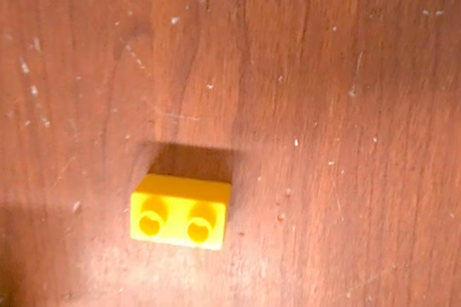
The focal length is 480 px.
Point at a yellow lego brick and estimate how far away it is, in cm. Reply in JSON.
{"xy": [177, 211], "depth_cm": 15.3}
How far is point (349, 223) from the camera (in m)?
0.170
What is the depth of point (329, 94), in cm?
15.6
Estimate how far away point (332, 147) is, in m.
0.161
